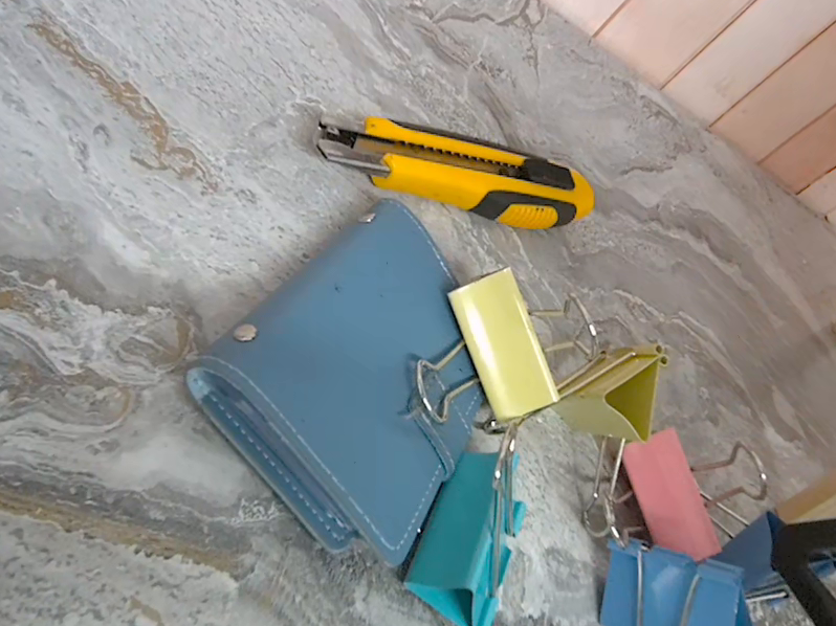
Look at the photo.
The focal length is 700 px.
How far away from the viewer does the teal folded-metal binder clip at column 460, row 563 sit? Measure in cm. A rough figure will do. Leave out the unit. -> 21
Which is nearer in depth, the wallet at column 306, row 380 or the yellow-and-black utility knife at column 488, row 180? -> wallet
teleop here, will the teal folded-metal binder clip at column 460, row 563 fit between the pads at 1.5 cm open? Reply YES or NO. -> NO
